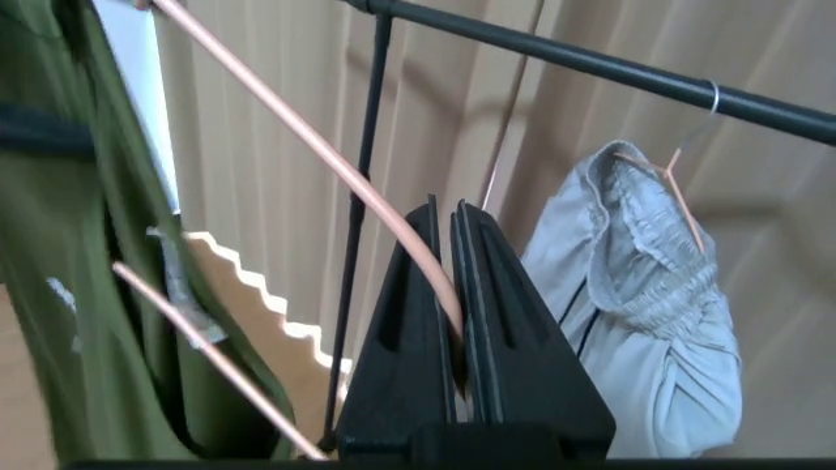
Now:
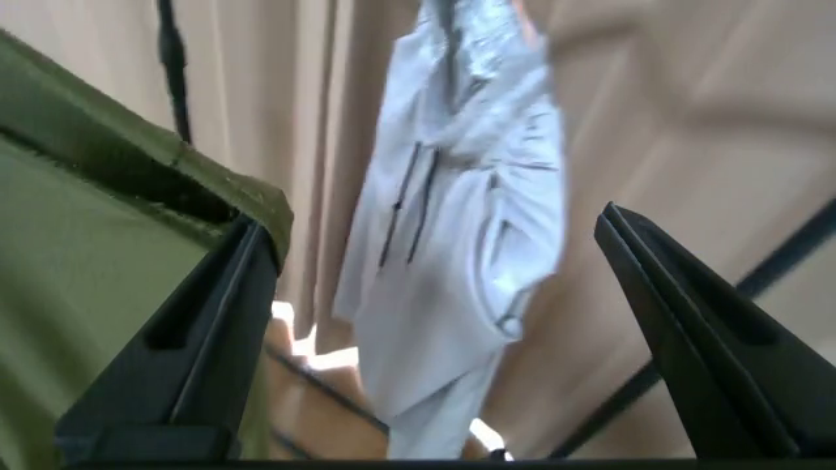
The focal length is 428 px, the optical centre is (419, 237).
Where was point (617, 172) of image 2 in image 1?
[759, 329]
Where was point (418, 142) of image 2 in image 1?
[577, 294]
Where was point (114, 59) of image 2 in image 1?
[291, 179]
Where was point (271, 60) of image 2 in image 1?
[423, 194]
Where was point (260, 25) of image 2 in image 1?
[421, 168]
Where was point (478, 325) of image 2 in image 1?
out of view
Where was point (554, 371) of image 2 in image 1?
out of view
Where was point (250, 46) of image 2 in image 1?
[409, 182]
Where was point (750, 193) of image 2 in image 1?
out of view
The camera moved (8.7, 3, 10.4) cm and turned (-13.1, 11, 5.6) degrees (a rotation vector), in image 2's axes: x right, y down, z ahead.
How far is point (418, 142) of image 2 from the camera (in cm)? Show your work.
In image 1: (577, 294)
Lens distortion: small
Without the rotation = (577, 294) rotated by (13.1, -11, -5.6) degrees = (488, 184)
Shift in x = 488 - 418 = 70 px
Pixels from centre = 488 - 419 = 69 px
Depth = (focal length * move right - pixels from centre * move ahead) / shift = (428 * 8.7 - 69 * 10.4) / 70 = (3723.6 - 717.6) / 70 = 3006 / 70 = 42.9 cm
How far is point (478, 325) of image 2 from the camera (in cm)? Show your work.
In image 1: out of view, so can't triangulate
Depth by eye ~ 33.1 cm
